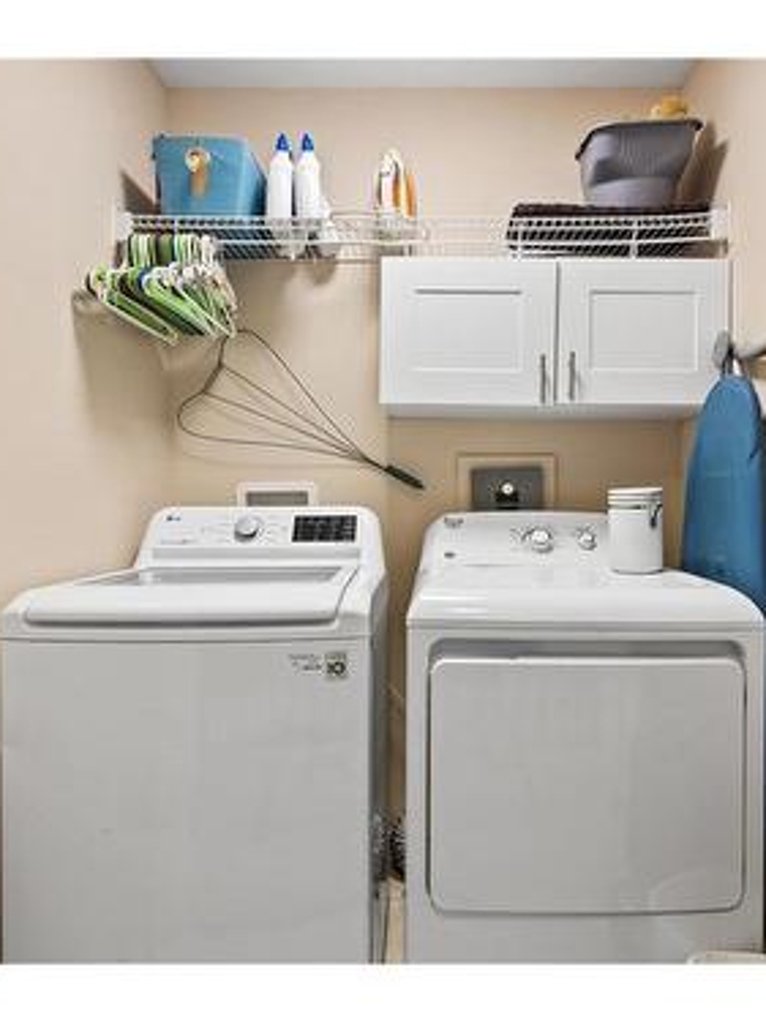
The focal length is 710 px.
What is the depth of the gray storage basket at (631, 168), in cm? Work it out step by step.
Endpoints: (574, 156), (694, 156)
Real span ≈ 32.4 cm
Span in pixels = 694 - 574 = 120 px
Depth = focal length × real span / span in pixels = 710 × 32.4 / 120 = 191.7 cm
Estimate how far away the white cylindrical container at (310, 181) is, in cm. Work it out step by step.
Endpoints: (303, 131), (312, 221)
Real span ≈ 24.9 cm
Span in pixels = √((312 - 303)² + (221 - 131)²) = 90 px
Depth = focal length × real span / span in pixels = 710 × 24.9 / 90 = 196.4 cm
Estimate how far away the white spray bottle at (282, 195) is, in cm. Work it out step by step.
Endpoints: (279, 133), (289, 258)
Real span ≈ 34.6 cm
Span in pixels = √((289 - 279)² + (258 - 133)²) = 125 px
Depth = focal length × real span / span in pixels = 710 × 34.6 / 125 = 196.5 cm
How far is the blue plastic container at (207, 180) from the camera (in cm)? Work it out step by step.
Endpoints: (154, 174), (264, 174)
Real span ≈ 29.9 cm
Span in pixels = 264 - 154 = 110 px
Depth = focal length × real span / span in pixels = 710 × 29.9 / 110 = 193.0 cm
